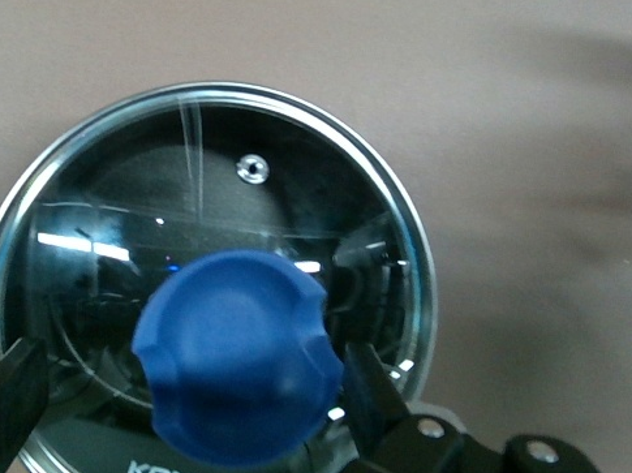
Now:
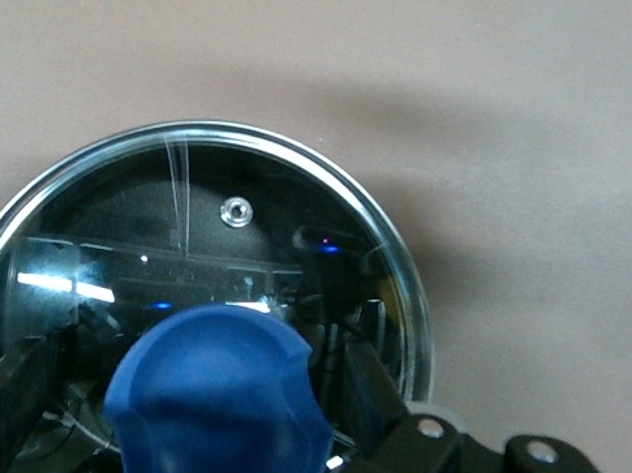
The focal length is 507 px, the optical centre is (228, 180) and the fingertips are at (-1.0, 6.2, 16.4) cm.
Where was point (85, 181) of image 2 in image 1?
[101, 145]
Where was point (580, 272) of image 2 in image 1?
[581, 241]
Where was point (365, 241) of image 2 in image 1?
[376, 204]
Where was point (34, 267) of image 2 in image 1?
[54, 228]
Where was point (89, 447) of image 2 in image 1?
[106, 393]
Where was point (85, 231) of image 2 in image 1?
[102, 193]
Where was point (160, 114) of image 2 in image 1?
[175, 75]
